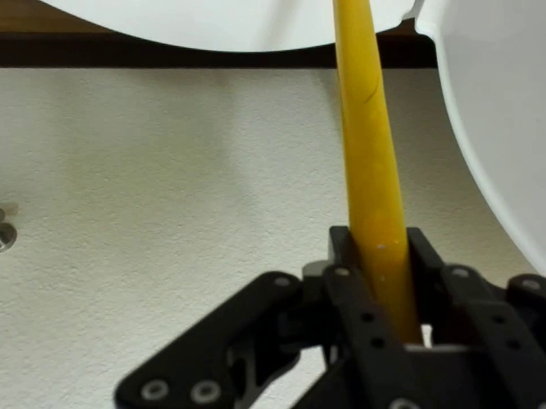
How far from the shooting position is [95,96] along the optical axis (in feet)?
2.73

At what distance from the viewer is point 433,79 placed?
88.1 cm

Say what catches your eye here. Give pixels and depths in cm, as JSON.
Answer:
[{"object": "yellow handle", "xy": [367, 130], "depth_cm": 17.2}]

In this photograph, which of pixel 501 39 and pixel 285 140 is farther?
pixel 285 140

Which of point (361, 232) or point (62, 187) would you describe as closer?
point (361, 232)

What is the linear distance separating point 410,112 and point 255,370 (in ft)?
2.65

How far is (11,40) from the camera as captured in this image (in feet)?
2.98

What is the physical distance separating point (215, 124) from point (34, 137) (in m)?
0.32

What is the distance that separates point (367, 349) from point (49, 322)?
640 mm

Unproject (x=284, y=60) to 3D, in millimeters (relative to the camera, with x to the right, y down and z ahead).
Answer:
(26, -310, 898)

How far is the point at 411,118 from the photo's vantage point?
2.688 feet

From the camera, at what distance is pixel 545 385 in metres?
0.07

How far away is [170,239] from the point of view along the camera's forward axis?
676 millimetres

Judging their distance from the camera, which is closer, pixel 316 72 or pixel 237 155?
pixel 237 155

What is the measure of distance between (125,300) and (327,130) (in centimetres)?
46.1

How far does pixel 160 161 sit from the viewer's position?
755 mm

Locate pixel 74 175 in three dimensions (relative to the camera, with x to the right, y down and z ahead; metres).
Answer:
(-0.335, -0.049, 0.737)

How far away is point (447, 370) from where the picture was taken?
87 millimetres
